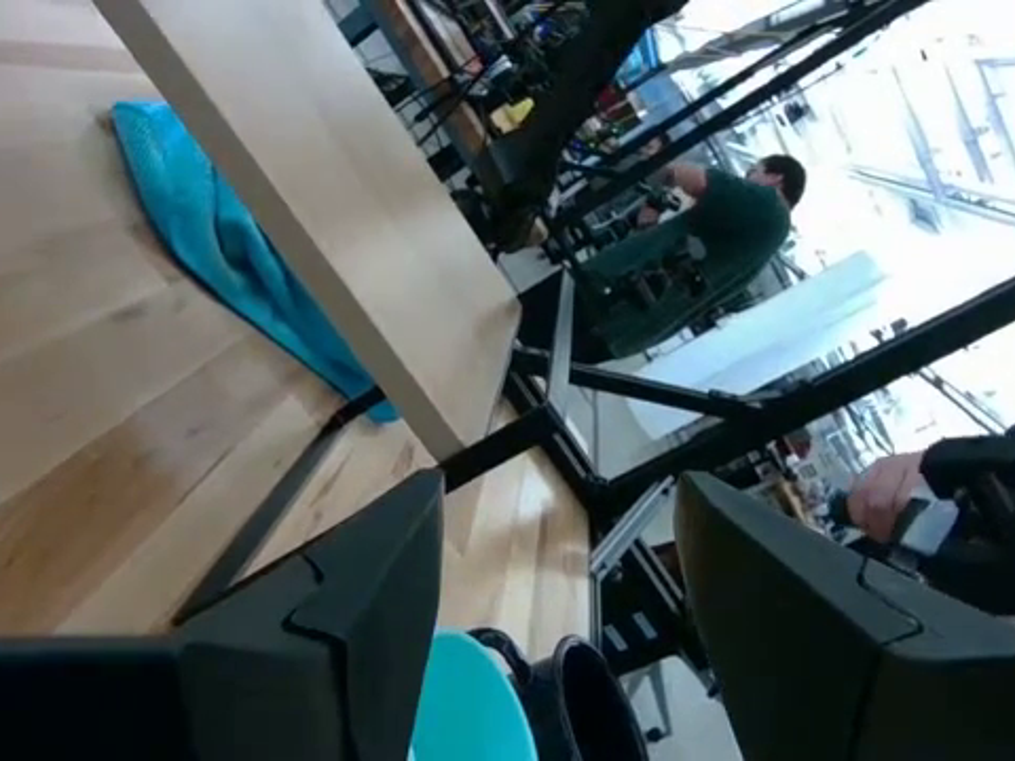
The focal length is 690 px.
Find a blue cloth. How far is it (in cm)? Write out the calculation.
Position in the image: (201, 220)
Edges: (117, 107), (311, 368)
Apparent size = sqrt((311 - 117)^2 + (368 - 107)^2) = 325 px
Real size ≈ 19.4 cm
Depth = focal length * real size / apparent size = 690 * 19.4 / 325 = 41.2 cm
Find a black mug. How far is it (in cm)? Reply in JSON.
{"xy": [593, 715], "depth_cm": 39.2}
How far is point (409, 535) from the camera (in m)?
0.083
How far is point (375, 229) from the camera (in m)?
0.268
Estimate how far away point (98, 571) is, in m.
0.263
